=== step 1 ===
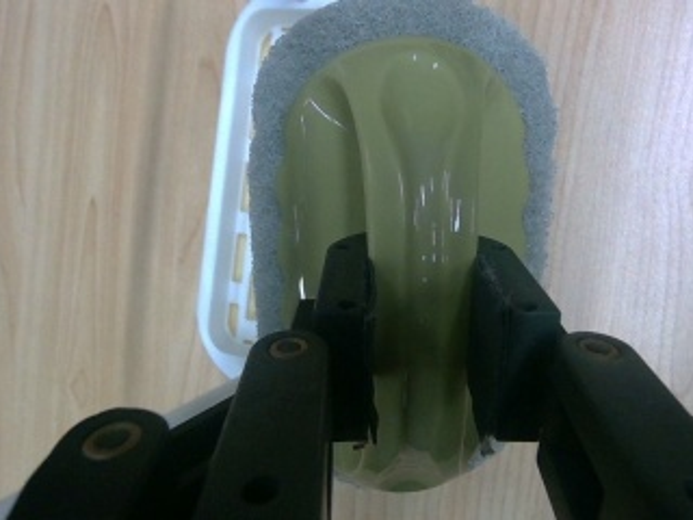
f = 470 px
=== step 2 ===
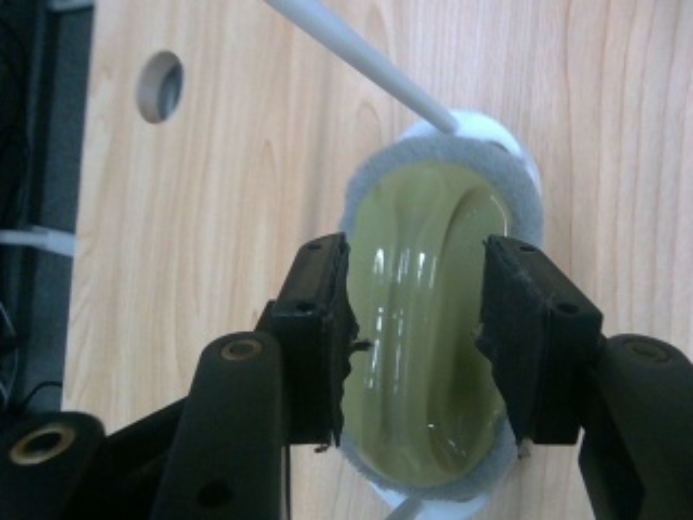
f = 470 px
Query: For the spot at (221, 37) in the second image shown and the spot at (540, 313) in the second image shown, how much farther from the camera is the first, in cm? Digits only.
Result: 22.2
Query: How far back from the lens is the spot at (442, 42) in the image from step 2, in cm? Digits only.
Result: 21.7
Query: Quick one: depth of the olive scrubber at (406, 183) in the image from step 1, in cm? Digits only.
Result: 9.3
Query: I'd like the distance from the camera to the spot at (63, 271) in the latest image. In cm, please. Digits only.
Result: 145.1
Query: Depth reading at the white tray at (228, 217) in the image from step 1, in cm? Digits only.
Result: 20.7
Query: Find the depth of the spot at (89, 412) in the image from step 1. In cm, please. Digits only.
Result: 26.2
